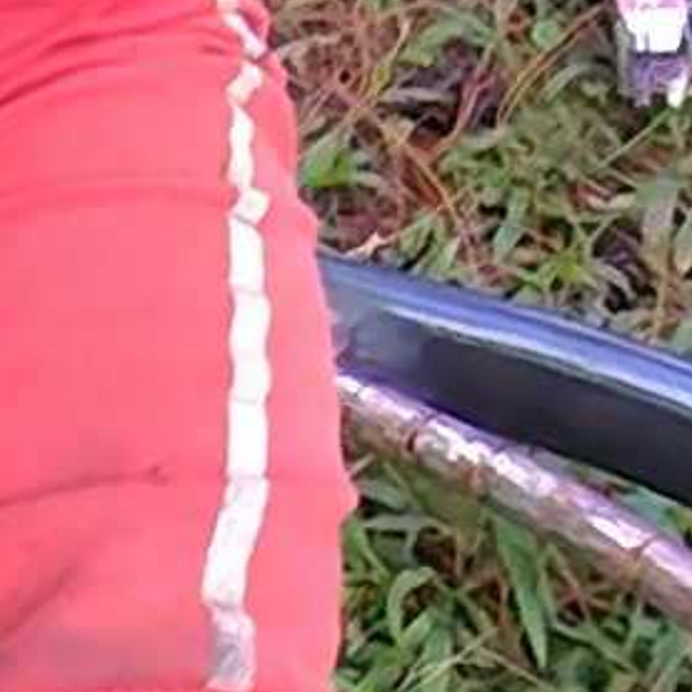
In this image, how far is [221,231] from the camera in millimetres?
253

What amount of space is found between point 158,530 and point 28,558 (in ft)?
0.07

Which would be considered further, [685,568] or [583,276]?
[583,276]

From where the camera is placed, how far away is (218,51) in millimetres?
270

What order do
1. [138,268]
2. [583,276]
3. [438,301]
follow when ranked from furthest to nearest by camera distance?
[583,276], [438,301], [138,268]

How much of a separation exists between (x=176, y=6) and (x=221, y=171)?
1.32 inches

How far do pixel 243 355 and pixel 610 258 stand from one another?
426 millimetres

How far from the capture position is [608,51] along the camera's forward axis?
731 mm

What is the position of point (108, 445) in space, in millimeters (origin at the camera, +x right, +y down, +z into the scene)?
(-37, 15, 223)

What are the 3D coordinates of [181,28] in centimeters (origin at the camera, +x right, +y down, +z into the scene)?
(-3.0, -5.8, 26.5)

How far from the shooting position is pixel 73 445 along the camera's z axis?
0.732ft

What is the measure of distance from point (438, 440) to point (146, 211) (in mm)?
220

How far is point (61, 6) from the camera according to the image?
0.25m

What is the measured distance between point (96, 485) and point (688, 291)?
1.517 feet

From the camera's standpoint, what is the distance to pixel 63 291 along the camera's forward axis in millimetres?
235

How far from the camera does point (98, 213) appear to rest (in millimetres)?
245

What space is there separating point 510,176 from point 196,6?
41.7 cm

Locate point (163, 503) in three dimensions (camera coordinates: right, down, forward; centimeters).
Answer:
(-2.8, 2.4, 21.9)

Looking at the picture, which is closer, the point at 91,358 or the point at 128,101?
the point at 91,358

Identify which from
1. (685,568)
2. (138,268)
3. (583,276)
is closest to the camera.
(138,268)

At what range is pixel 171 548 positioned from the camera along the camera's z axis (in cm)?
21.5

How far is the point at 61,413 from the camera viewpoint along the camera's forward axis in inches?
8.89
